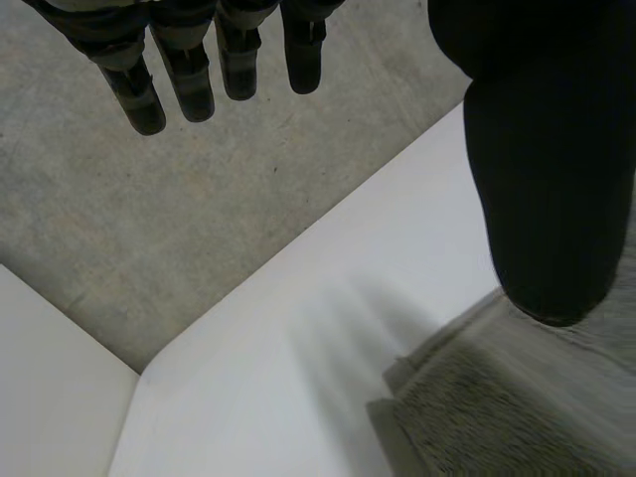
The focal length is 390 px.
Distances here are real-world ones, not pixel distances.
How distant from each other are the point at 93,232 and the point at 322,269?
1.081 feet

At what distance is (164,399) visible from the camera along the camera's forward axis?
0.46 meters

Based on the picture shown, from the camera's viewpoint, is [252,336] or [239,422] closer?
[239,422]

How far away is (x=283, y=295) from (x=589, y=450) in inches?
13.60

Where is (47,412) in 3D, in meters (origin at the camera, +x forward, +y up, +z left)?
(0.415, -0.184, 0.292)

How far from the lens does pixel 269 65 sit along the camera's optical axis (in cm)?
52.8

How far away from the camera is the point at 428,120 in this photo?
1.986 feet

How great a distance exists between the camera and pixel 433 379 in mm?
233

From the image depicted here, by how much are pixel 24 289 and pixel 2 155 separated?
175 mm

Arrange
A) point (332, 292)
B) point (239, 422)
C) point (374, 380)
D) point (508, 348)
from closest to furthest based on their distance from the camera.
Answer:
1. point (508, 348)
2. point (374, 380)
3. point (239, 422)
4. point (332, 292)

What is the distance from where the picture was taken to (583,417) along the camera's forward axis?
0.548 feet

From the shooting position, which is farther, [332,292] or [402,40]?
[402,40]

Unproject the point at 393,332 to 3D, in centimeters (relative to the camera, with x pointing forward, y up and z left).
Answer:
(29.0, -6.7, -5.5)

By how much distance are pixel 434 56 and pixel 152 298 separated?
0.56 meters

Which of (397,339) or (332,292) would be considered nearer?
(397,339)

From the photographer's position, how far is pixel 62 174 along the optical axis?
50.8 cm

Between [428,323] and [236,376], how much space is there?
214 millimetres

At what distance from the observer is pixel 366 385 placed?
10.44 inches

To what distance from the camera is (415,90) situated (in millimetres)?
588

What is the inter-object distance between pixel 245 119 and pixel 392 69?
0.23m

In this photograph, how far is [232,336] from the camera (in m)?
0.47

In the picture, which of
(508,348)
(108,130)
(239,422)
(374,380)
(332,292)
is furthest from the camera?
(108,130)

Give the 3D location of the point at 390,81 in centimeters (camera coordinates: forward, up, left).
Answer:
(57.6, 23.7, -10.5)
